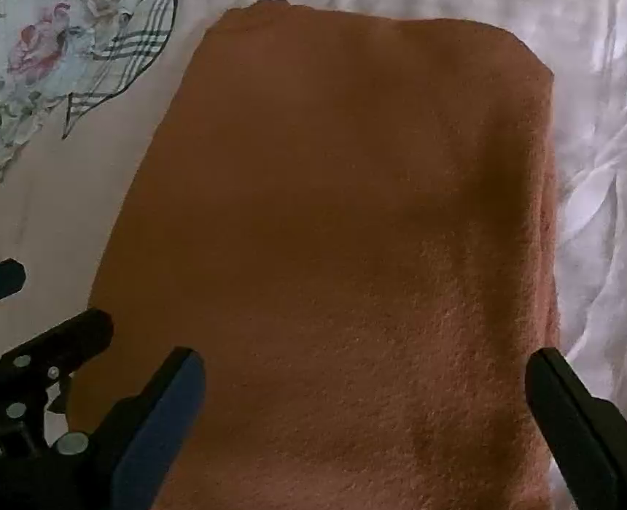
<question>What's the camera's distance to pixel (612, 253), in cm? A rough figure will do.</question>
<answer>17 cm.</answer>
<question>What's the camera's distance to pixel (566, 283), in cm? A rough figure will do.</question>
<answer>18 cm.</answer>
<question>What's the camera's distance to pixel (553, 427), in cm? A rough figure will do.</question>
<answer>9 cm.</answer>
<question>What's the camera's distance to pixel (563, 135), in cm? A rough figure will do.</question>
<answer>20 cm.</answer>
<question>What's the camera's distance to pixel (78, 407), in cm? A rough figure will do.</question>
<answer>22 cm.</answer>
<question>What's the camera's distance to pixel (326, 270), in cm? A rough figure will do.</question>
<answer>18 cm.</answer>
